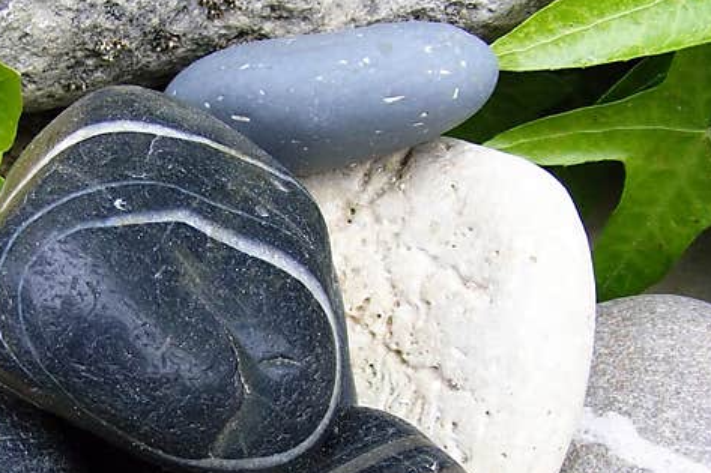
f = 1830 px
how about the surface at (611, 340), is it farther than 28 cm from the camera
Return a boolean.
True
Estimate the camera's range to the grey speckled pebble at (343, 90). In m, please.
0.329 m.
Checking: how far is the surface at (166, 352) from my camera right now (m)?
0.294 m.
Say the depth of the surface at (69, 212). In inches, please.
11.6 in.
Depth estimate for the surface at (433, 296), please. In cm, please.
34.1 cm.
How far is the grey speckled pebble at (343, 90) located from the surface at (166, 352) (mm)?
68 mm.
